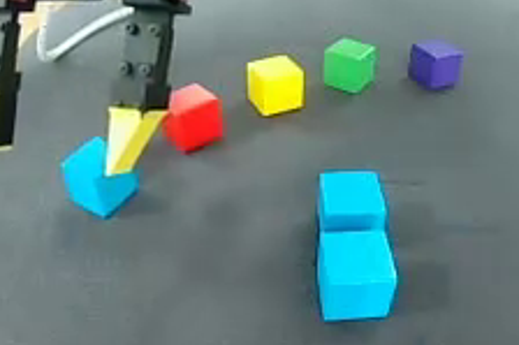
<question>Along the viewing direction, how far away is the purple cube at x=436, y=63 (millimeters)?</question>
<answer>about 356 millimeters</answer>
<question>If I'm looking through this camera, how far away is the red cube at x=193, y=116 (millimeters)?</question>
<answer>about 299 millimeters</answer>
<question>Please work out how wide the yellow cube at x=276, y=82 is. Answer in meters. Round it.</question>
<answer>about 0.04 meters</answer>
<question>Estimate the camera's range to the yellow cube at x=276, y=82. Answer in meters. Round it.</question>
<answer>about 0.33 meters</answer>
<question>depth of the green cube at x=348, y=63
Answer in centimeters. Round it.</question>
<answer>about 35 centimeters</answer>
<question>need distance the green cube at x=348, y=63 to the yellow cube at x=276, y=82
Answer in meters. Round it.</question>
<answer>about 0.06 meters</answer>
